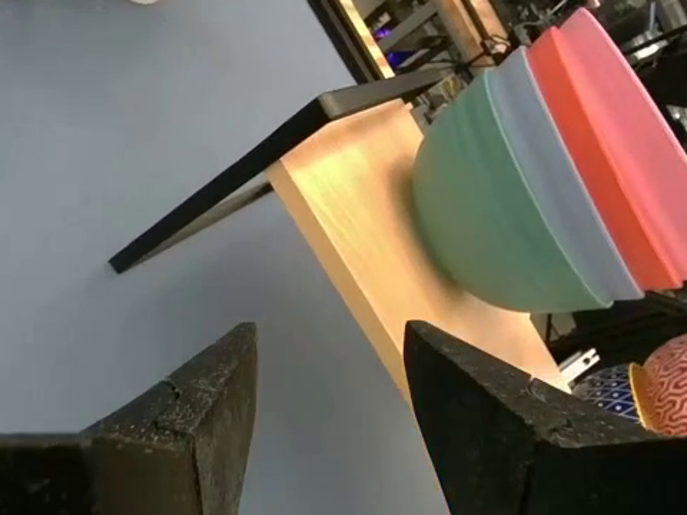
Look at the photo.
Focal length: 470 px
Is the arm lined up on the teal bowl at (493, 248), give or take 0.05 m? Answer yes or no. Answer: no
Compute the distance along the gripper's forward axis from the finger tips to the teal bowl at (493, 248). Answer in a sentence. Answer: I'd say 0.129 m.
